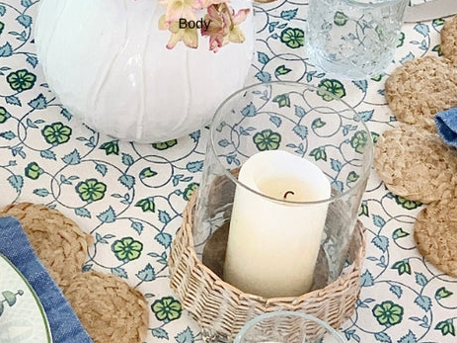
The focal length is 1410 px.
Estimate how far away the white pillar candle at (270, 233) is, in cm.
110.8
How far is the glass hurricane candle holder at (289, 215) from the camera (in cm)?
112.9
